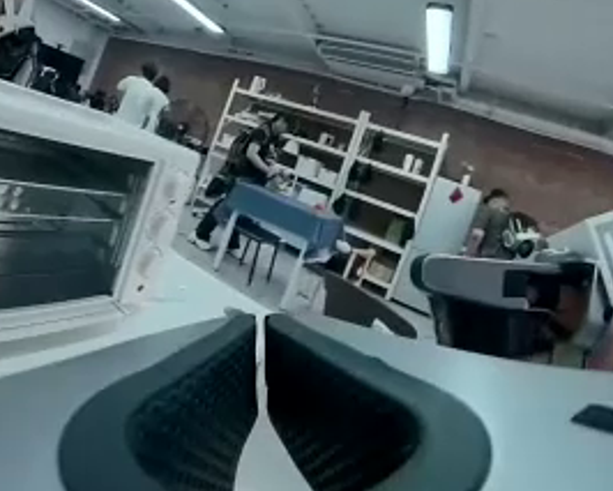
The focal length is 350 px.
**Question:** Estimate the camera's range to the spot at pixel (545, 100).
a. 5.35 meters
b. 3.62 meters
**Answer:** b.

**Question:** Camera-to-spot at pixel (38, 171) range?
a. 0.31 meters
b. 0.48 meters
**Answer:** a.

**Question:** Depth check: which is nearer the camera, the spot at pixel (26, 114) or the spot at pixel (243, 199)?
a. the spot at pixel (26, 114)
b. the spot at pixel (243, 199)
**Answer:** a.

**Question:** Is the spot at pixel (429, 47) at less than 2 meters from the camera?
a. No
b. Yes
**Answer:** a.

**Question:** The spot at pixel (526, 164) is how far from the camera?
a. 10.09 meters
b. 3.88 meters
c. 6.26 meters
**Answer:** b.

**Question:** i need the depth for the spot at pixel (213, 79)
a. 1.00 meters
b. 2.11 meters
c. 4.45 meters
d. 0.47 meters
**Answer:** c.

